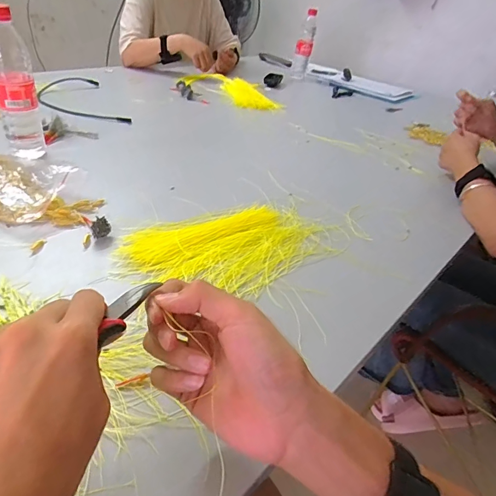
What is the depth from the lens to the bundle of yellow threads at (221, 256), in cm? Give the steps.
Edge pixels: (119, 267), (323, 228)
Physical size parallel to the image plane ≈ 27.4 cm
Size in pixels = sqrt((323 - 119)^2 + (267 - 228)^2) = 208 px
Focal length ≈ 400 px
Depth = focal length * physical size / size in pixels = 400 * 27.4 / 208 = 52.7 cm
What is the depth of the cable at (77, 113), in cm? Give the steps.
Edge pixels: (40, 103), (131, 119)
Physical size parallel to the image plane ≈ 22.2 cm
Size in pixels = sqrt((131 - 40)^2 + (119 - 103)^2) = 92 px
Depth = focal length * physical size / size in pixels = 400 * 22.2 / 92 = 96.5 cm
